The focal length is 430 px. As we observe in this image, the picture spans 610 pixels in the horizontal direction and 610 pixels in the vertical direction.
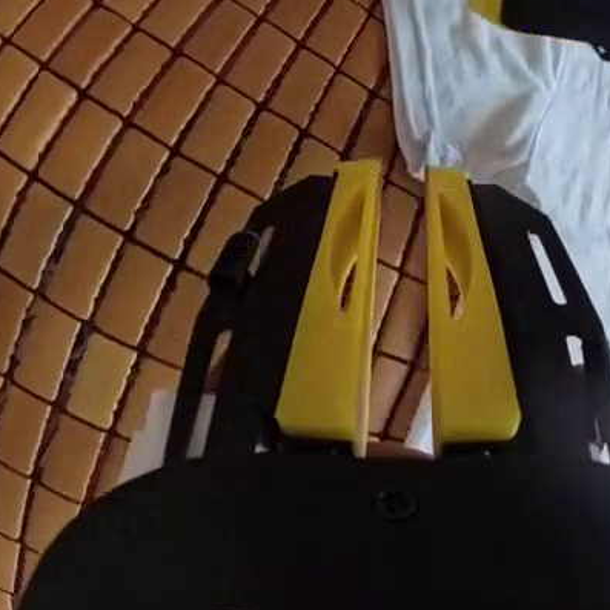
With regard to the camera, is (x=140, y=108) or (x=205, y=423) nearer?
(x=205, y=423)

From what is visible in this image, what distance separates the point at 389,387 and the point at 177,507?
182mm

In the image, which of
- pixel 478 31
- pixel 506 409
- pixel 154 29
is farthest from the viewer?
pixel 478 31

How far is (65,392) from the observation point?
0.188 m

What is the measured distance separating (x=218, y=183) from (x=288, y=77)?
6.6 centimetres

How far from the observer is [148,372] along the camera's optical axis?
19.8 cm

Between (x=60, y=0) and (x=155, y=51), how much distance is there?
0.059 m

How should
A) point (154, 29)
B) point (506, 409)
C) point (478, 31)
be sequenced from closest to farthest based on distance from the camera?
point (506, 409), point (154, 29), point (478, 31)

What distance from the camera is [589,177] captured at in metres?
0.267

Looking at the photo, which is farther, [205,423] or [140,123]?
[140,123]

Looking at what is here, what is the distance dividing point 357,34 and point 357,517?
0.233 metres

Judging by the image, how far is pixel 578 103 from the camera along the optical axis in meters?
0.258

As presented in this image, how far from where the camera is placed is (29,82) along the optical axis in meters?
0.165

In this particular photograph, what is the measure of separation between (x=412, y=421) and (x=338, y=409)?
0.179 m

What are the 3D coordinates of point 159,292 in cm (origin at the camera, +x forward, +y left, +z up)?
(19.3, 6.4, 0.3)

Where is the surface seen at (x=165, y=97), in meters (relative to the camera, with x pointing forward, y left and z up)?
(0.184, 0.069, 0.090)

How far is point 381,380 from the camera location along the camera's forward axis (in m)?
0.228

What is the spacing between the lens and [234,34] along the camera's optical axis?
0.189 meters

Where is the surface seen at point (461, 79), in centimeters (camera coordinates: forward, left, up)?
(22.6, -9.4, 13.6)

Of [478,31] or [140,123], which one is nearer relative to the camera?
[140,123]

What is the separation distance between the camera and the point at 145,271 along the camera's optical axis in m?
0.190

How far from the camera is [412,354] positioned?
0.231 metres

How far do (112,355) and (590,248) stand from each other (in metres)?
0.309
